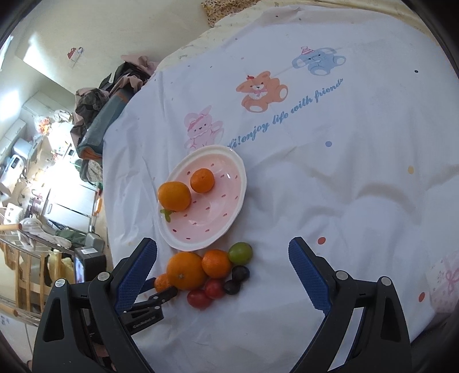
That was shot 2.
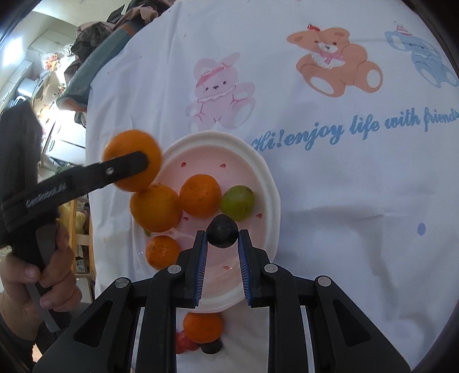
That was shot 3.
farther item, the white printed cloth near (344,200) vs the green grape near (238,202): The green grape.
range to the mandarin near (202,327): 13.9 centimeters.
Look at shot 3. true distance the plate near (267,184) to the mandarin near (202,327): 15.5 centimeters.
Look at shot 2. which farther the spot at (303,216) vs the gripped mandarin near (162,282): The gripped mandarin near (162,282).
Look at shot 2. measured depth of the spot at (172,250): 29.8 centimeters.
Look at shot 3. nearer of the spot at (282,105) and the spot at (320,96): The spot at (320,96).
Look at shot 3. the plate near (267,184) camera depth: 14.4 centimeters.
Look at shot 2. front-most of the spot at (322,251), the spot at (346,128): The spot at (322,251).
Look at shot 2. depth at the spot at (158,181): 40.6 centimeters.
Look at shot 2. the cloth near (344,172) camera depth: 18.9 centimeters.
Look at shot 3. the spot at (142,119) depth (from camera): 29.2 centimeters.
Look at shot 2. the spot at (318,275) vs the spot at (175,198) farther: The spot at (175,198).
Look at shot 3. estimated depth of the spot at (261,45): 18.6 centimeters.
